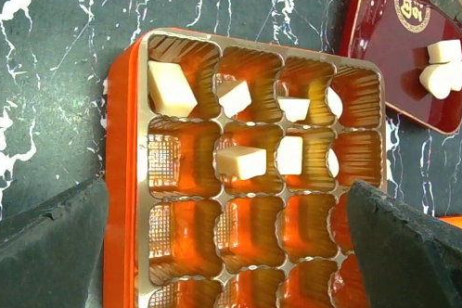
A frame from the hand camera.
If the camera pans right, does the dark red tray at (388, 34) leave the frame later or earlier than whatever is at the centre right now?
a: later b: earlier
a: later
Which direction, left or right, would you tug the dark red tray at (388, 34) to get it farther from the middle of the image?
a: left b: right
b: right
